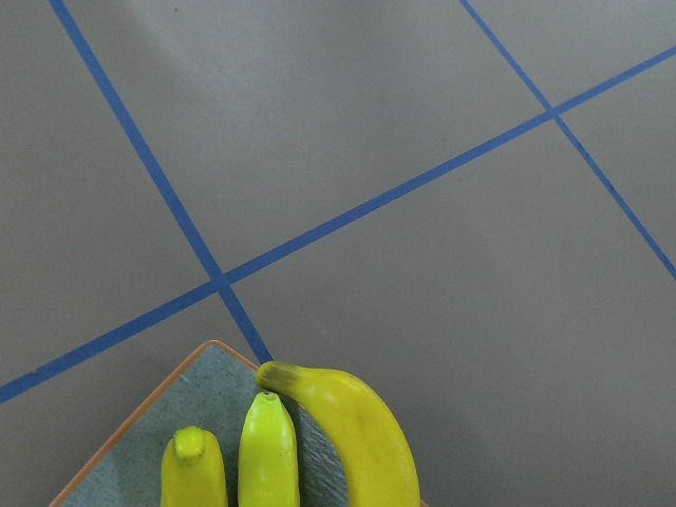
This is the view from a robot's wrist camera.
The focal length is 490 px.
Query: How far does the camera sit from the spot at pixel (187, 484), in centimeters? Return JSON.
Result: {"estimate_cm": 24.0}
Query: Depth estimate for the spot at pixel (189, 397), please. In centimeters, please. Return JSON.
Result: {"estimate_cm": 28.6}
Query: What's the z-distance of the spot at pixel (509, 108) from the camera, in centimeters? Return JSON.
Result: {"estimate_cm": 51.8}
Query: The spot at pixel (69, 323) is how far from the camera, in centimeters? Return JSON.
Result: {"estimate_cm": 33.6}
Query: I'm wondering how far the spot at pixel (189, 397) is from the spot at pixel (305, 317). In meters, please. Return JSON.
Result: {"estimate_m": 0.119}
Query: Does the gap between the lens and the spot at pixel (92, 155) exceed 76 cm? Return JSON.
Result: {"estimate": false}
